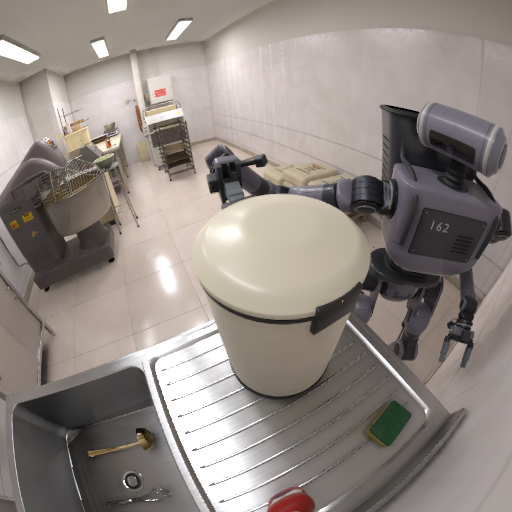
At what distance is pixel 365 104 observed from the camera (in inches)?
73.26

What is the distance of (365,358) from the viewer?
52.7 cm

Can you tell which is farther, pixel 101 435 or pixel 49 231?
pixel 49 231

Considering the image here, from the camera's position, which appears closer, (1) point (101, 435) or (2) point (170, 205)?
(1) point (101, 435)

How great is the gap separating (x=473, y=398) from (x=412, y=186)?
557mm

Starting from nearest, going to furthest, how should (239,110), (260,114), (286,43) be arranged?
(286,43) < (260,114) < (239,110)

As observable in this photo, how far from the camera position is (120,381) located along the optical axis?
55.2 cm

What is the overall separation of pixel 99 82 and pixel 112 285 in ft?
16.237

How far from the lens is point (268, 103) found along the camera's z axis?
3.256 meters

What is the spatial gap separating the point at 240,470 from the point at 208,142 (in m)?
6.500

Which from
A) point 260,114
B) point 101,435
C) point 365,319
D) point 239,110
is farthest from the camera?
point 239,110

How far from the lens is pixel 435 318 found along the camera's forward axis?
4.897ft

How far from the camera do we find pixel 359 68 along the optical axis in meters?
1.675

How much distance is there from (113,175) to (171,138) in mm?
1364

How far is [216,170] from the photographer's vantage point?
0.469 meters

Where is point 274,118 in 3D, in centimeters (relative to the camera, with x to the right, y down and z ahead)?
(29.0, -215.4, 330.7)

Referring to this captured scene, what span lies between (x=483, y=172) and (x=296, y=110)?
303.6 centimetres

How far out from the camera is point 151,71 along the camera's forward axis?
4.005m

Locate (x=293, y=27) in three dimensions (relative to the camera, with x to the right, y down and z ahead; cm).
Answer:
(47.4, -288.7, 200.4)

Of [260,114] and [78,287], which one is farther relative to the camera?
[260,114]

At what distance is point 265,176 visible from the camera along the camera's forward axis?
301.8 cm

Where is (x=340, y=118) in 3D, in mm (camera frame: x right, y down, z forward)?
(939, -1527, 2234)

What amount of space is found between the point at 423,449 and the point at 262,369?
434 mm
